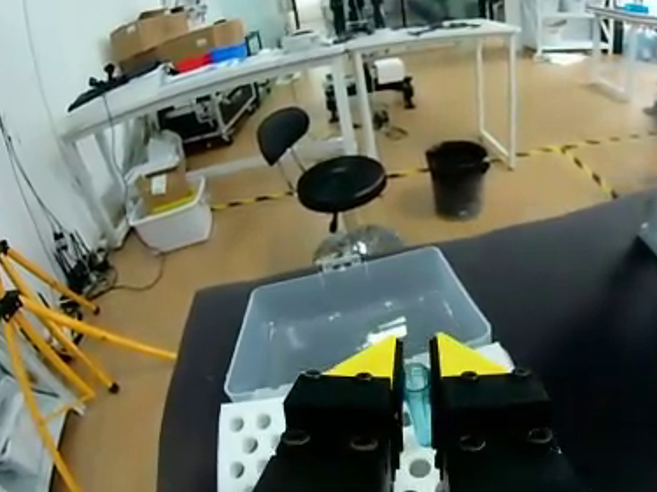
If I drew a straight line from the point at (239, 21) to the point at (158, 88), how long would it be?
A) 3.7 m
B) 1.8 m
B
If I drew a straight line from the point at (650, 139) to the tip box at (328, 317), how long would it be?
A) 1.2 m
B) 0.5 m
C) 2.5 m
C
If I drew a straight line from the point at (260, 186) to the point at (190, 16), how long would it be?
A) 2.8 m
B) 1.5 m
A
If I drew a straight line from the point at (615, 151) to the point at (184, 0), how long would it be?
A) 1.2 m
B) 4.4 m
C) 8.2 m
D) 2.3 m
B
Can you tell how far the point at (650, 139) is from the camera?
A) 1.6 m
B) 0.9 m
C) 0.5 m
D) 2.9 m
A
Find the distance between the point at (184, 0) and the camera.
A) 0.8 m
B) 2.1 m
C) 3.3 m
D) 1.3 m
C
